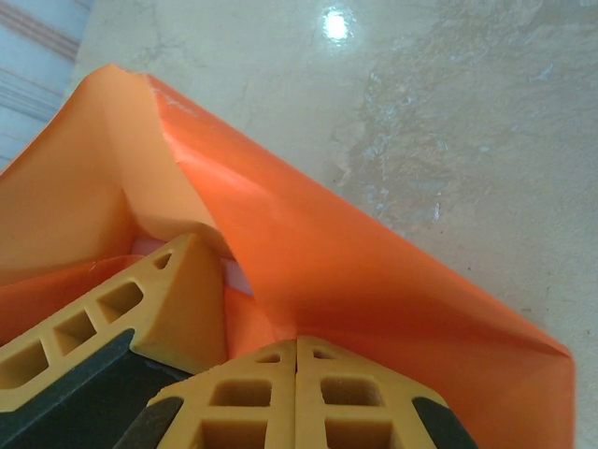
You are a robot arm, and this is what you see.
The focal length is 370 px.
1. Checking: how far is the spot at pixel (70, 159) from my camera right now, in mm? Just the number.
93
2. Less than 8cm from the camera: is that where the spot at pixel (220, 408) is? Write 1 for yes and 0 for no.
1
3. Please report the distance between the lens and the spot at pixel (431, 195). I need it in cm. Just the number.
23.4
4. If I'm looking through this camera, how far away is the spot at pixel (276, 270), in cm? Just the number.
9.1
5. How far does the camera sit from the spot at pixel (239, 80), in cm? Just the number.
34.6
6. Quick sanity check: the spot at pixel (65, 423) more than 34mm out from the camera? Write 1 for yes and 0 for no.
1
